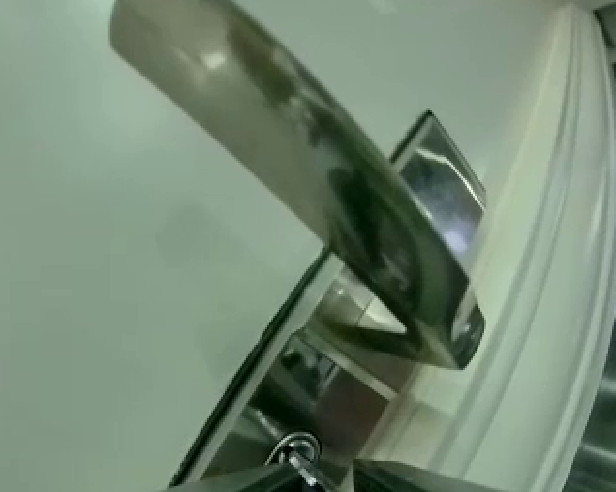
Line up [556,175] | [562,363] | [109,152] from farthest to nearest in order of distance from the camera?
1. [556,175]
2. [562,363]
3. [109,152]

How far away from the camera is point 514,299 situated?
0.139m

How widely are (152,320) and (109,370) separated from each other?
0.024 metres

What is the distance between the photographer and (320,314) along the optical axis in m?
0.106

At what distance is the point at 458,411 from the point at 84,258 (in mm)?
167

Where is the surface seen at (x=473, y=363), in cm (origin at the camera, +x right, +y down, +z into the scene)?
(8.2, 5.5, 12.3)

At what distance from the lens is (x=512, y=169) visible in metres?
0.201

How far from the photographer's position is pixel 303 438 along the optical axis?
0.097 m

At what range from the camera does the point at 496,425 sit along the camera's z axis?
0.116 metres

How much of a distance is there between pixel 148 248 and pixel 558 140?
0.981ft

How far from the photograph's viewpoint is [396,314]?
0.078 m

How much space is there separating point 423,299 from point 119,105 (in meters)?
0.123

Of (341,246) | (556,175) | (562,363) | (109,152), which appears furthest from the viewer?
(556,175)

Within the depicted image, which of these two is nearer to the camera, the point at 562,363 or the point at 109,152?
the point at 109,152

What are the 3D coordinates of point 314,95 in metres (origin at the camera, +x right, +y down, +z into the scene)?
(0.001, -0.027, 0.053)

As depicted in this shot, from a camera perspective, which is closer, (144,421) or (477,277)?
(144,421)

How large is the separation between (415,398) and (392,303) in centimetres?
8.8

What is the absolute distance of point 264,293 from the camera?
11.3 cm

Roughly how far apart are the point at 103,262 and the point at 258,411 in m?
0.076

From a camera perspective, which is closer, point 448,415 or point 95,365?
point 95,365

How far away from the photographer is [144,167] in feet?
0.334

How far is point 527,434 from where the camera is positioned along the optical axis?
0.386 feet

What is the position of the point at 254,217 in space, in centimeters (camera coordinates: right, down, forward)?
(-2.1, -1.1, 11.6)
